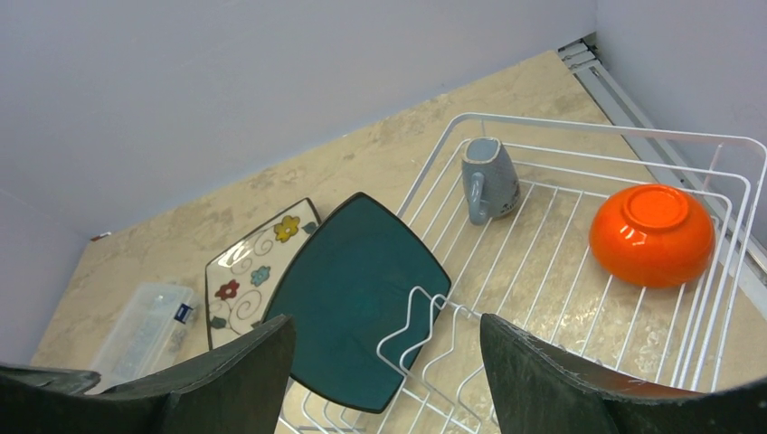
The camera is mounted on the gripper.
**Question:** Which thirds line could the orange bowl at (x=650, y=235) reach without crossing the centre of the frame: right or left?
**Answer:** Right

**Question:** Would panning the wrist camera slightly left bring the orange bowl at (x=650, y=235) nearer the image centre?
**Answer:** No

